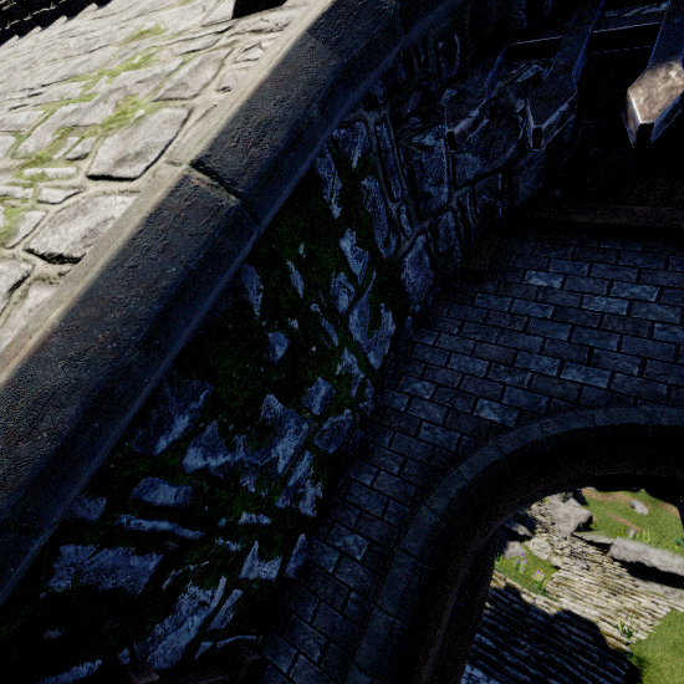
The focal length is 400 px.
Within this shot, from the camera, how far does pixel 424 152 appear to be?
304 centimetres

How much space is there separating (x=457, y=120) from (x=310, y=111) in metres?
1.16

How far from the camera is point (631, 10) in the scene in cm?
308

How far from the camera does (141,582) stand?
1.91 m

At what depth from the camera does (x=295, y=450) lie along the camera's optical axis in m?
2.79

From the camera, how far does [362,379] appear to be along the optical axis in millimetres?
3410

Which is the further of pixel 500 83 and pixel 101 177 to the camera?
pixel 500 83

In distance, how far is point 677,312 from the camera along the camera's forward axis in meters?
3.33

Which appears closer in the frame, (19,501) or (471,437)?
(19,501)

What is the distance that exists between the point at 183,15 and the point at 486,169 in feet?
10.7

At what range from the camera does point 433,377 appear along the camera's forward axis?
3770 millimetres

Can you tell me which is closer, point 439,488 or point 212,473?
point 212,473

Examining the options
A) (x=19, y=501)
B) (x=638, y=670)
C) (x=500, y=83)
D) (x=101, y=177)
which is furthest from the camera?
(x=638, y=670)

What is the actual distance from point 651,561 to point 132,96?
80.0 ft

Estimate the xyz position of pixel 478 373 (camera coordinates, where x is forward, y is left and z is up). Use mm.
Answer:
(3639, -1243, -293)

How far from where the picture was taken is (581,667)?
9.21 m

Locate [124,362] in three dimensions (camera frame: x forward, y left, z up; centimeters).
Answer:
(135, 74, -7)

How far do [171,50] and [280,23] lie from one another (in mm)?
1217

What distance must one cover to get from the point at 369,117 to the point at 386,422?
2.47 metres

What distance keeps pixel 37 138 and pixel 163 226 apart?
3.20 metres

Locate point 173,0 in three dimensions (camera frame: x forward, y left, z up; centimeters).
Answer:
(455, 191, 387)

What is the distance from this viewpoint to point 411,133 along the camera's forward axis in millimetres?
3229

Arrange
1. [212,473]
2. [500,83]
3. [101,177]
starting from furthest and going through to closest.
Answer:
[500,83]
[101,177]
[212,473]
